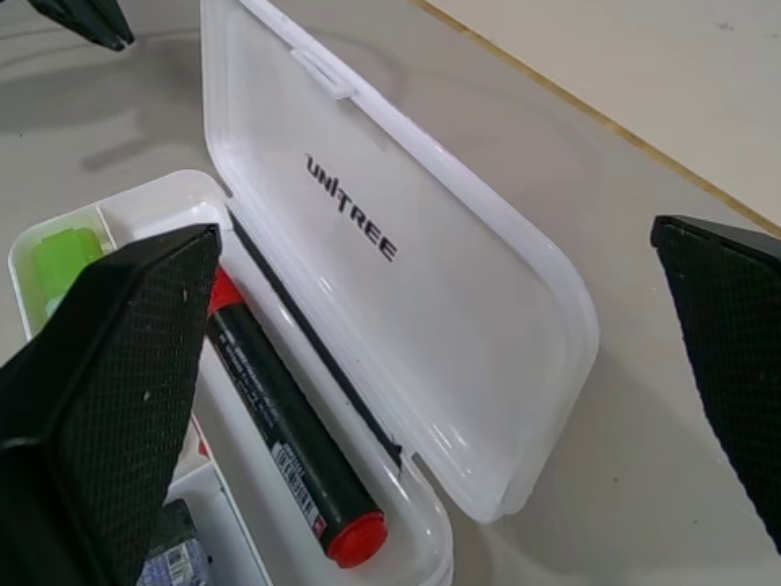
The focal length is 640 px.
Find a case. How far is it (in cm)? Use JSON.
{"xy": [448, 357], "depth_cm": 17.7}
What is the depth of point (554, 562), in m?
0.177
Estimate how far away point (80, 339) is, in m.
0.063
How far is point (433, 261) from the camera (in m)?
0.168
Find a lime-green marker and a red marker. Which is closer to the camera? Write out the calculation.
Lime-green marker: at (61, 256), depth ≈ 25.0 cm
Red marker: at (342, 516), depth ≈ 17.0 cm
Compare the depths: 17.0 < 25.0
Closer to the camera: red marker
